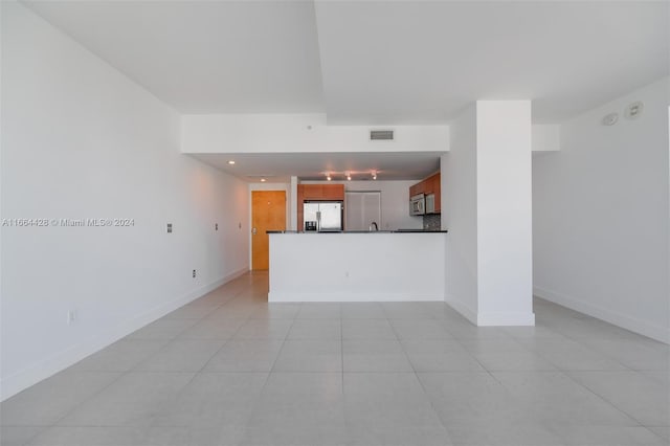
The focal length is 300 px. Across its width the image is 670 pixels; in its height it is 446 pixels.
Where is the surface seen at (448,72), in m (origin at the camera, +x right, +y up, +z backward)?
(1.07, 1.41, -2.78)

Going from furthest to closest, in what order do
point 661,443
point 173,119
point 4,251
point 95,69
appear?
point 173,119
point 95,69
point 4,251
point 661,443

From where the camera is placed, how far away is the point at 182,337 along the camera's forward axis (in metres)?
3.08

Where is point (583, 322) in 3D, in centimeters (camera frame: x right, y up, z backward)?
(295, -118, -350)

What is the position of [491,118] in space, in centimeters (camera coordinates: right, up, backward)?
(181, 120, -341)

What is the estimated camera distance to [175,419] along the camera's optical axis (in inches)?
70.1

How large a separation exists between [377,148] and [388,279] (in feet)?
6.58

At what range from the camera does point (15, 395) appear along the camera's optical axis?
2.02 m

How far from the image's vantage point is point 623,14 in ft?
6.62

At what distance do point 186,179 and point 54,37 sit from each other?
2.26 meters

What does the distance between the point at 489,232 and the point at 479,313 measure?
94 cm

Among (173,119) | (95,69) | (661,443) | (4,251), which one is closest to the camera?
(661,443)

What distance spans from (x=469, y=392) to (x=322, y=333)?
1561mm

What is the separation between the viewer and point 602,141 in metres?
3.62

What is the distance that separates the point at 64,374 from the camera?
2.32 metres

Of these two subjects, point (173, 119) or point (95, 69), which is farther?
point (173, 119)

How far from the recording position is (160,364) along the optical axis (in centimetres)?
247

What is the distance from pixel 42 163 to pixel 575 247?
19.2ft

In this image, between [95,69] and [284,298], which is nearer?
[95,69]

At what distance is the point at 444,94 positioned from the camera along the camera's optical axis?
3252 mm

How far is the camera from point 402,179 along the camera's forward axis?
7.09m

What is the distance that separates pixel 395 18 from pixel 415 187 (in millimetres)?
4776

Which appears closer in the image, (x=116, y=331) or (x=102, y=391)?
(x=102, y=391)
